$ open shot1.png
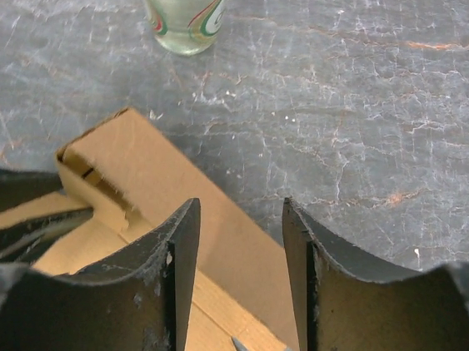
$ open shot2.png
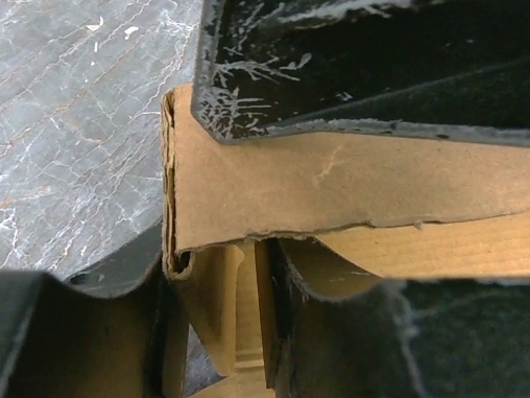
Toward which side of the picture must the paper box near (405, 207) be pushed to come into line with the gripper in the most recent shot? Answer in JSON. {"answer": "left"}
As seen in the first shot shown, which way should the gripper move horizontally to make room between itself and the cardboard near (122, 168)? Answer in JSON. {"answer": "right"}
